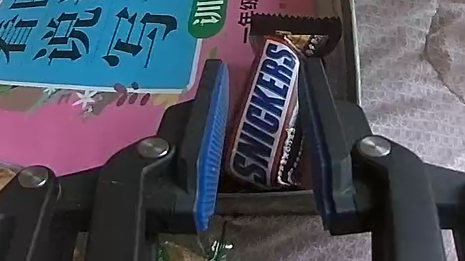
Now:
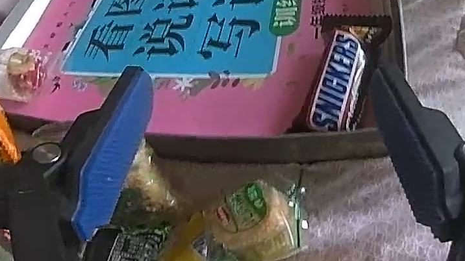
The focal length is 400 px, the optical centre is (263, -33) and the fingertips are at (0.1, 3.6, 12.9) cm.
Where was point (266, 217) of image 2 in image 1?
out of view
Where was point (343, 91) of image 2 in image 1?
[274, 127]
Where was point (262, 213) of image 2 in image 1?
out of view
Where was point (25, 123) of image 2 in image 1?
out of view
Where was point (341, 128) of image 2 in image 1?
[271, 180]
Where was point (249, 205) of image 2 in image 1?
out of view
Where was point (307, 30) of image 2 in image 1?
[234, 30]
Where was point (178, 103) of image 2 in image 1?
[78, 124]
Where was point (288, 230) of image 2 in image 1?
out of view
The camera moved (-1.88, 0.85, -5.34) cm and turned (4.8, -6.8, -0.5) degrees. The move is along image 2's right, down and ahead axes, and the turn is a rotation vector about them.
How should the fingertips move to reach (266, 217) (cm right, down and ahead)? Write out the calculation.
In image 1: out of view, so can't triangulate
Depth ≈ 14.1 cm
Right of the camera ≈ 0.1 cm
Down from the camera ≈ 10.2 cm
Offset = (right, down, depth) - fingertips = (0.1, 10.2, 14.1) - (0.1, 3.6, 12.9) = (0.0, 6.6, 1.2) cm
Would the fingertips close on that exact spot? no
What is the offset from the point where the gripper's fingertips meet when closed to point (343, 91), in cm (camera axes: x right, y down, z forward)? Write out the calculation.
In image 1: (274, 127)
Lens distortion: small
Corrected for the turn = (274, 127) rotated by (-4.8, 6.8, 0.5) degrees = (322, 170)
Disparity in y = 170 - 91 = 79 px
Pixels from centre = 170 - (-33) = 203 px
Depth = (focal length × move down - pixels from centre × move ahead) / disparity = (400 × 0.85 - 203 × (-5.34)) / 79 = (340 - (-1084.02)) / 79 = 1424.02 / 79 = 18.0 cm
Right of the camera ≈ 3.8 cm
Down from the camera ≈ 5.8 cm
Offset = (right, down, depth) - fingertips = (3.8, 5.8, 18.0) - (0.1, 3.6, 12.9) = (3.7, 2.2, 5.1) cm
Would the fingertips close on that exact spot? no
